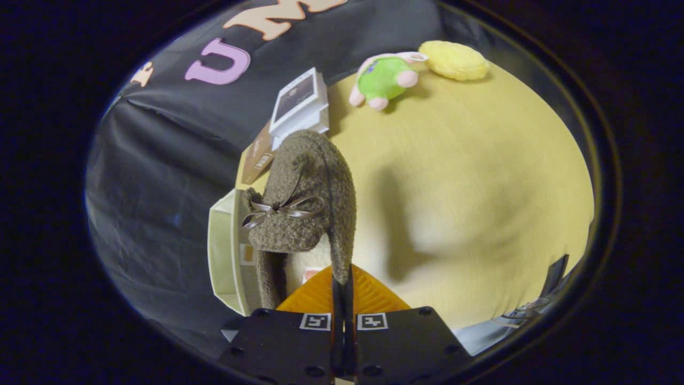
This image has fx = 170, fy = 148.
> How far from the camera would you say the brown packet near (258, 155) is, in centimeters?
About 49.7 cm.
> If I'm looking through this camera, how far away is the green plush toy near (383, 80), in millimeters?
265 mm from the camera.
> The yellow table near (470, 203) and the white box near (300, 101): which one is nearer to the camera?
The yellow table, it seems.
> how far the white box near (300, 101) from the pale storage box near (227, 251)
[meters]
About 0.487 m, straight-line.
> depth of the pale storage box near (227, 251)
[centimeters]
I'd estimate 37.5 cm.
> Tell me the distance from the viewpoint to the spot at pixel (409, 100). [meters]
Roughly 0.324 m.
